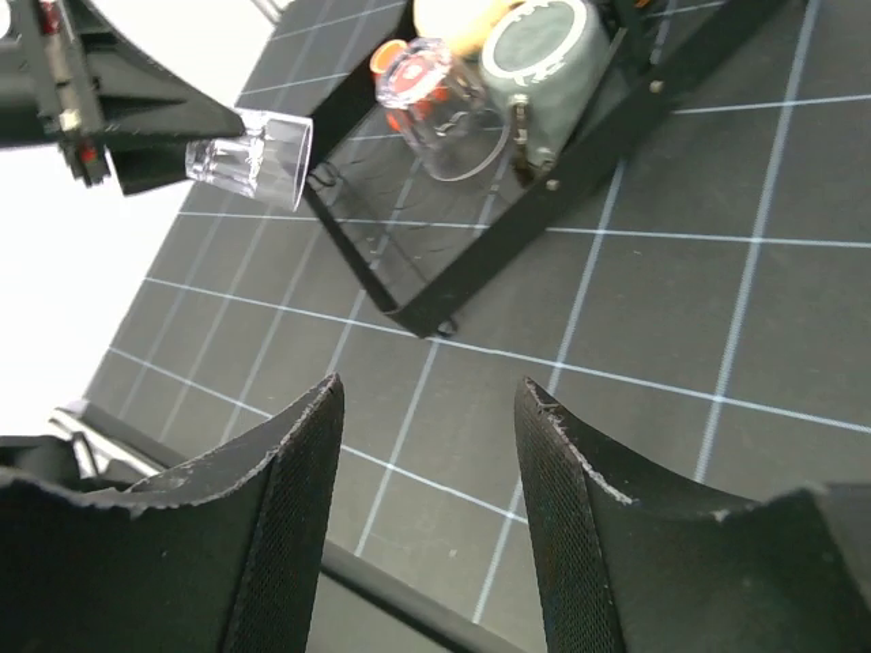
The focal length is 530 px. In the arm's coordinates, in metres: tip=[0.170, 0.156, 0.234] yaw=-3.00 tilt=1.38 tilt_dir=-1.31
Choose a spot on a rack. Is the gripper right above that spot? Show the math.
Rack: pixel (658, 82)
Where the gripper would land: (629, 502)
Offset right in the picture ≈ 0.074 m
Offset up in the picture ≈ 0.259 m
Picture right, in the arm's axes = (cos(yaw), sin(yaw)) = (cos(-3.00), sin(-3.00)) = (-0.990, -0.141)
Picture up, in the arm's axes = (-sin(yaw), cos(yaw)) = (0.141, -0.990)
Move = offset right × picture right + offset up × picture up = 0.074 × (-0.990, -0.141) + 0.259 × (0.141, -0.990) = (-0.037, -0.267) m
New position = tip + move = (0.170, 0.156) + (-0.037, -0.267) = (0.133, -0.111) m
Length of the move = √((-0.037)² + (-0.267)²) = 0.270 m
Lined up (within 0.02 m)? 0.270 ≥ 0.02, so no
